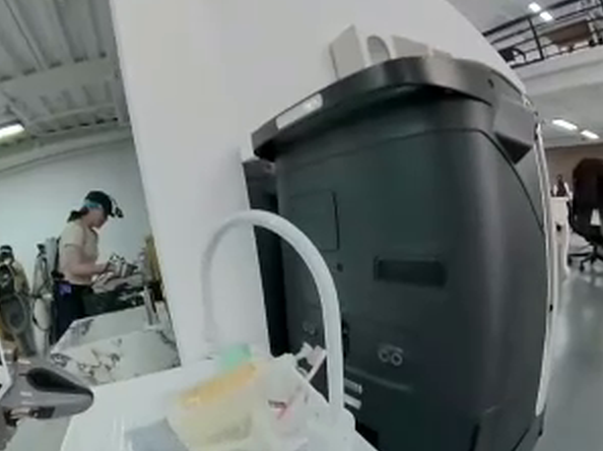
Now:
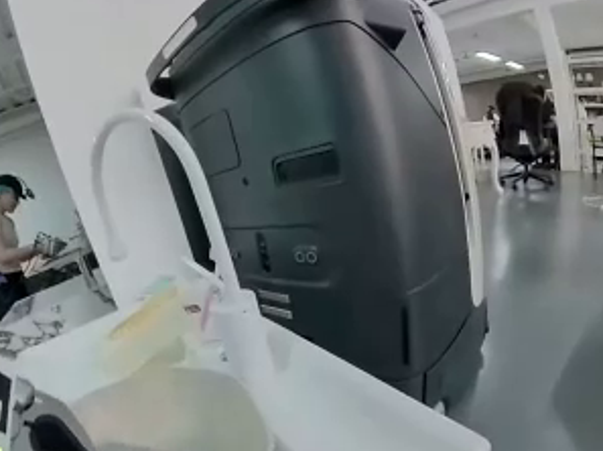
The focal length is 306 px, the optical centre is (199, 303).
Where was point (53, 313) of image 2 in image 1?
[113, 346]
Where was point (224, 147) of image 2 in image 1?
[323, 227]
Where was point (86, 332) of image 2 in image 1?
[152, 385]
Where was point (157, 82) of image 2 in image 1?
[262, 145]
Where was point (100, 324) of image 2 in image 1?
[167, 380]
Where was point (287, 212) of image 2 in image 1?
[379, 308]
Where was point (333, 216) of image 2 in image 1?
[428, 326]
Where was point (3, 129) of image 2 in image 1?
[83, 142]
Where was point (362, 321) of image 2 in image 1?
[432, 431]
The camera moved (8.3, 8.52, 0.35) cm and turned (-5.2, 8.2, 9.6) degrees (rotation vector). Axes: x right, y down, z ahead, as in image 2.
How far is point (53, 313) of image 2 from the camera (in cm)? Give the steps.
Match in image 1: (113, 346)
Lens distortion: too large to triangulate
Depth by eye ≈ 105.3 cm
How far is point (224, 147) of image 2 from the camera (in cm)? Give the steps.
Match in image 1: (323, 227)
Lens distortion: too large to triangulate
Depth by eye ≈ 61.0 cm
